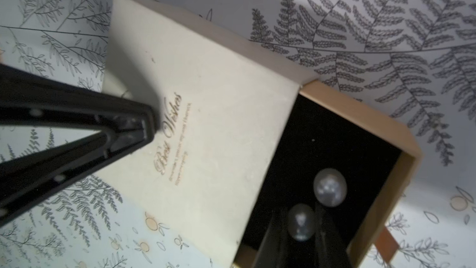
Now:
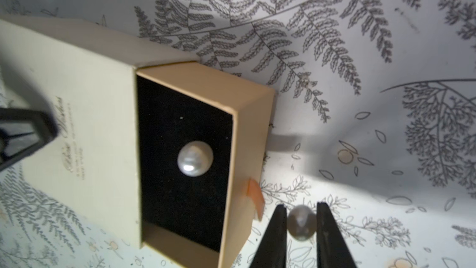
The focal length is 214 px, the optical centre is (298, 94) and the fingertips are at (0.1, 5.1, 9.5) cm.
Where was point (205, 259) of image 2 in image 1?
out of view
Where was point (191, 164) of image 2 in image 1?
[329, 194]
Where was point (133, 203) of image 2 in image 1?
[238, 222]
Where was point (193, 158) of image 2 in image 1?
[332, 188]
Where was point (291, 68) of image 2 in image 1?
[422, 106]
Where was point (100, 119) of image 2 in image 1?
[229, 128]
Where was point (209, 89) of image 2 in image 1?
[375, 121]
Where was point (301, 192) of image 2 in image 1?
[396, 229]
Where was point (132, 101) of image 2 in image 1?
[283, 118]
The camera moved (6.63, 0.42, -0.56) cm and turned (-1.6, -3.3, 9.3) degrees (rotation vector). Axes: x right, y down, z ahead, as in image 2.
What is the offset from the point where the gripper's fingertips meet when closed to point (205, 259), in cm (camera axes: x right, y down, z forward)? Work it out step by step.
In image 1: out of view, so can't triangulate
Estimated depth ≈ 10.6 cm
Right of the camera ≈ -4.6 cm
Down from the camera ≈ 7.6 cm
Offset = (right, down, depth) - fingertips = (-4.6, 7.6, 10.6) - (0.1, 5.1, 9.5) = (-4.7, 2.5, 1.1) cm
Would closing now pinch that exact spot? no
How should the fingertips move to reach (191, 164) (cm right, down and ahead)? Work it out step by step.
In image 1: (329, 194)
Lens distortion: small
With the camera's turn undone = (329, 194) rotated by (1.6, 3.3, -9.3) degrees = (357, 181)
Disparity in x = 357 - 191 = 166 px
Pixels from centre = 357 - 298 = 59 px
Depth = (focal length · move right - pixels from centre · move ahead) / disparity = (214 · 6.63 - 59 · (-0.56)) / 166 = (1418.82 - (-33.04)) / 166 = 1451.86 / 166 = 8.7 cm
Right of the camera ≈ -4.4 cm
Down from the camera ≈ 2.7 cm
Offset = (right, down, depth) - fingertips = (-4.4, 2.7, 8.7) - (0.1, 5.1, 9.5) = (-4.5, -2.4, -0.8) cm
Would closing now pinch that exact spot? no
